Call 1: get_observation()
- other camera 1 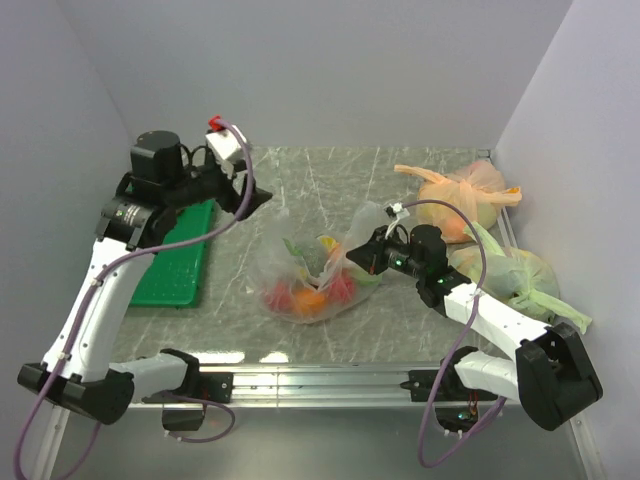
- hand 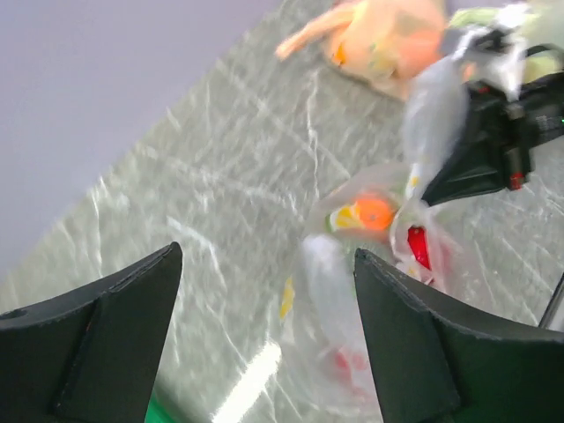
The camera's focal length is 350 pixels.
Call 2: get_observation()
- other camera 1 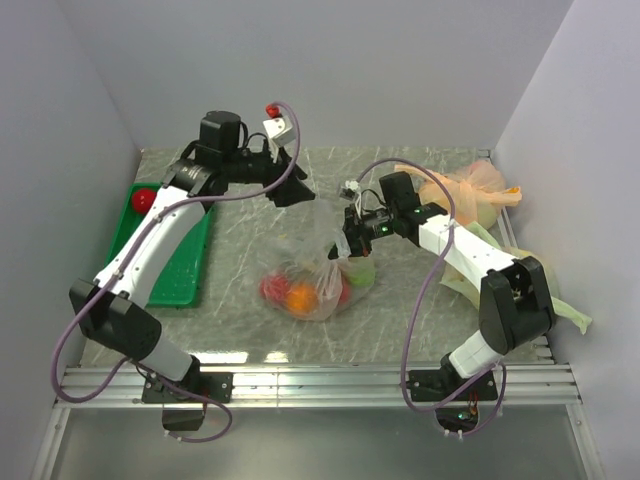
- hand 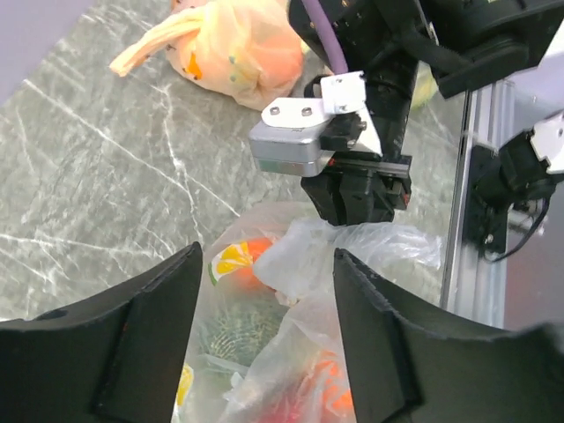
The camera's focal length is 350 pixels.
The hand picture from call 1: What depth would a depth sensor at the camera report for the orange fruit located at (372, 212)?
Around 45.8 centimeters.

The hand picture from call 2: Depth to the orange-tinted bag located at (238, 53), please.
Roughly 47.2 centimeters from the viewpoint.

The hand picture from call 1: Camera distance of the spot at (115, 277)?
Roughly 10.6 centimeters.

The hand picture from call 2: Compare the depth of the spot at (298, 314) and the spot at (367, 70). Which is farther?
Looks like the spot at (298, 314).

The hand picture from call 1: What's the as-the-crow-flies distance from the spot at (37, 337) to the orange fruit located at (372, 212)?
roughly 42.9 centimeters

